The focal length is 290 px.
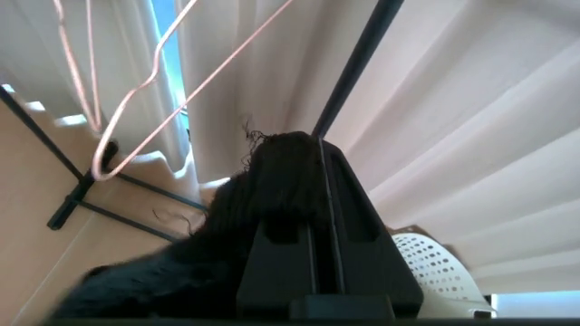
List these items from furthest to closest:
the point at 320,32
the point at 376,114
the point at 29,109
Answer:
1. the point at 29,109
2. the point at 376,114
3. the point at 320,32

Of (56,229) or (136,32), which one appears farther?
(56,229)

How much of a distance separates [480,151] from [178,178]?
111.7cm

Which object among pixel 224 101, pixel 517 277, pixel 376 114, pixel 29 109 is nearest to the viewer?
pixel 376 114

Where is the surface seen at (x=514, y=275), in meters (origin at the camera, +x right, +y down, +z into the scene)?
(0.826, 0.413, 1.029)

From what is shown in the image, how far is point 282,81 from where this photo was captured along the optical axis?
670mm

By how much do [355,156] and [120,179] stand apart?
0.99 meters

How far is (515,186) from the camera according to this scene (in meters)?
0.66

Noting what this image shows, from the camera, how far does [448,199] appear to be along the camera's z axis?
0.80 m

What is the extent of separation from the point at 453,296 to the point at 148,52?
1.29 metres

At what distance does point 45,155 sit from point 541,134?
1.62 metres

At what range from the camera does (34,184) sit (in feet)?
3.72

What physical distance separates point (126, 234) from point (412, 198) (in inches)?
41.38

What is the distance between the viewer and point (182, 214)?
1211mm

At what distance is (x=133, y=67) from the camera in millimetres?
855

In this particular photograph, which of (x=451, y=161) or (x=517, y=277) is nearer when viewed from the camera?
(x=451, y=161)

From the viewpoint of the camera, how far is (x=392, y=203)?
0.92 meters

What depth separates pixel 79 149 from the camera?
123.6cm

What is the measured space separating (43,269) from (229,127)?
0.84m

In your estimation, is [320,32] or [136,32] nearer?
[320,32]

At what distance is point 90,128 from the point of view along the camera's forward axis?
1.29 metres

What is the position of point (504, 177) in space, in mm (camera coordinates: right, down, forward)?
(490, 34, 642)

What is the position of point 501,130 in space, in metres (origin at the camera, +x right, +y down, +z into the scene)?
(0.403, -0.059, 0.534)
